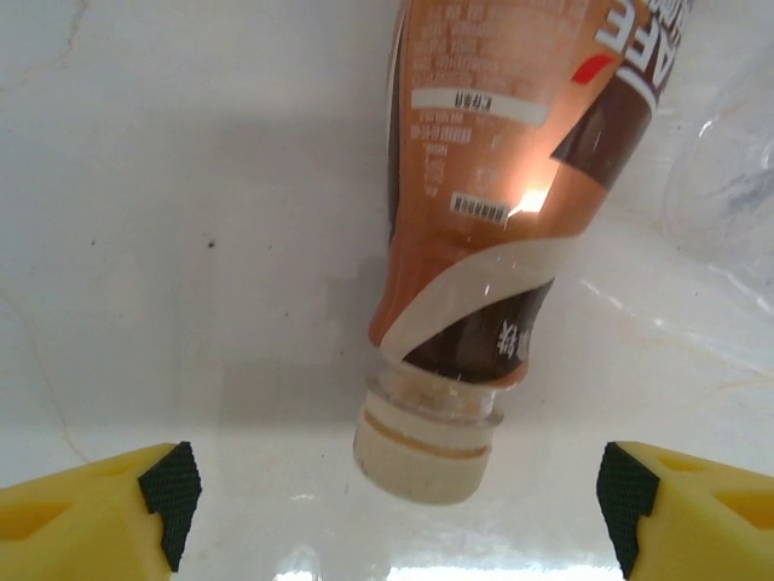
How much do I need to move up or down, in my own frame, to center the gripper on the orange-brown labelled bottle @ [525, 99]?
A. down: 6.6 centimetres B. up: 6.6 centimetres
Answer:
B
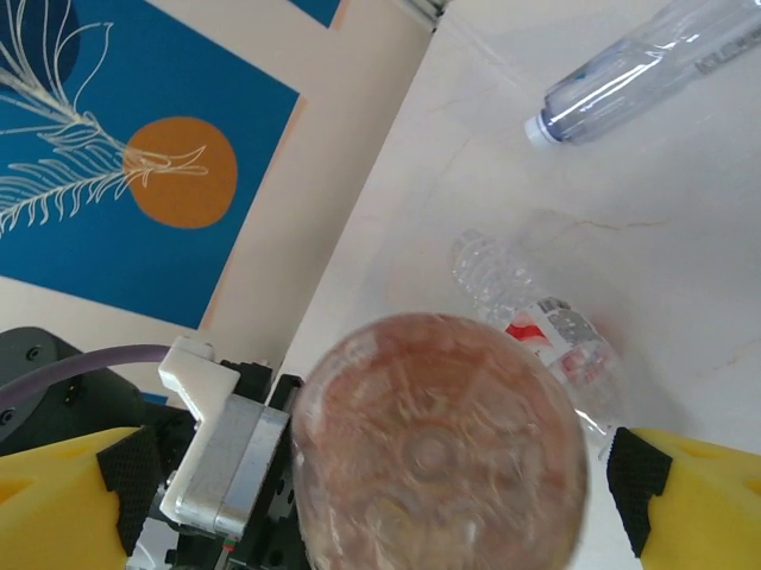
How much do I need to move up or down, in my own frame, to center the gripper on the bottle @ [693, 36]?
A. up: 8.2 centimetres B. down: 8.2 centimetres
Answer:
A
